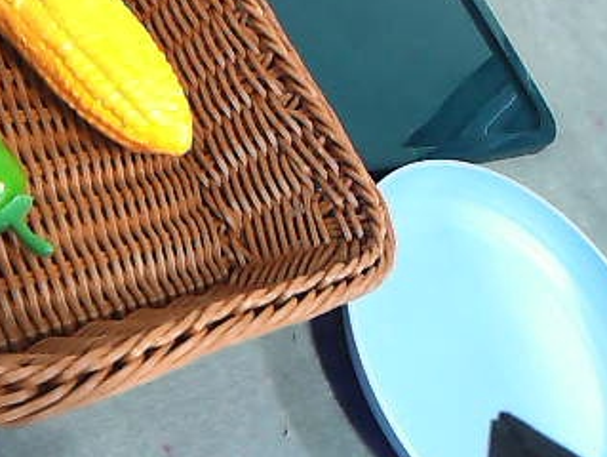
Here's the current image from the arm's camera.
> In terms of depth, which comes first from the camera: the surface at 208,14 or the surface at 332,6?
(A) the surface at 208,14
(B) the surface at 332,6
A
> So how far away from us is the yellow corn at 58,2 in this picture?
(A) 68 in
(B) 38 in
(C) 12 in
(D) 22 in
C
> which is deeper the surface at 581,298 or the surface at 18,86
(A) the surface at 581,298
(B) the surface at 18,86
A
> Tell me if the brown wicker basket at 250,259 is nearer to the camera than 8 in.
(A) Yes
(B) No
B
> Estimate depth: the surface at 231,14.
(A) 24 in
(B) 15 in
B
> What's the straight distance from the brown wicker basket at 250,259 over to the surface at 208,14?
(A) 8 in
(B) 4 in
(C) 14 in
B
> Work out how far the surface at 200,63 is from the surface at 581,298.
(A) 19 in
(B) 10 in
B
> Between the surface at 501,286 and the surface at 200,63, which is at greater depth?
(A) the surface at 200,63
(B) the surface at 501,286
B
